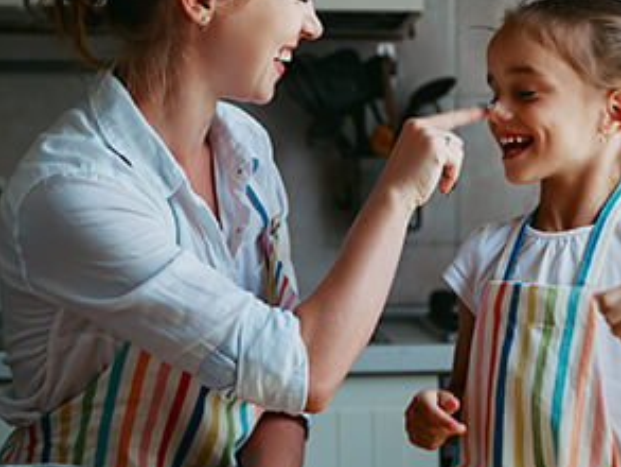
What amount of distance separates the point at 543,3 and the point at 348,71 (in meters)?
1.14

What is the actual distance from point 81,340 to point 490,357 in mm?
456

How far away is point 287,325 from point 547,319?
0.38 m

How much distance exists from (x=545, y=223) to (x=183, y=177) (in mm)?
486

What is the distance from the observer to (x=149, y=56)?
5.33ft

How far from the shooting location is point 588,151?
174 cm

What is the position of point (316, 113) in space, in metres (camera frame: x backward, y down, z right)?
(-2.91, -0.23, 0.01)

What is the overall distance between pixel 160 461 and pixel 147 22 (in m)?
0.47

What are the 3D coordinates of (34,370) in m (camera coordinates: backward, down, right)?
(-1.57, 0.14, -0.28)

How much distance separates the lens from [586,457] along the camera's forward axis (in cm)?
156

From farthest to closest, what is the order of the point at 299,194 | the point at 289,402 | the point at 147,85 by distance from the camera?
the point at 299,194, the point at 147,85, the point at 289,402

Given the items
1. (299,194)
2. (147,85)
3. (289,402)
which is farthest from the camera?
(299,194)

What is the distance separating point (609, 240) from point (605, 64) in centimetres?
21

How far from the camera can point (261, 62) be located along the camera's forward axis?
1596mm

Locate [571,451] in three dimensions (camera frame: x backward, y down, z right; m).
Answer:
(-1.57, 0.24, 0.28)

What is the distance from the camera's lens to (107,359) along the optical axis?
152 centimetres

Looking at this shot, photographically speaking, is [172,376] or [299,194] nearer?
[172,376]

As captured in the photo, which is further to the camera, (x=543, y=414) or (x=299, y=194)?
(x=299, y=194)

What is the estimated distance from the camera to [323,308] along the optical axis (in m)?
1.42

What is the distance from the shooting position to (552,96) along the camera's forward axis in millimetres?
1713

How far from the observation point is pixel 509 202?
3.02 meters

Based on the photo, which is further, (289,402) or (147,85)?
(147,85)

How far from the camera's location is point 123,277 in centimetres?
139
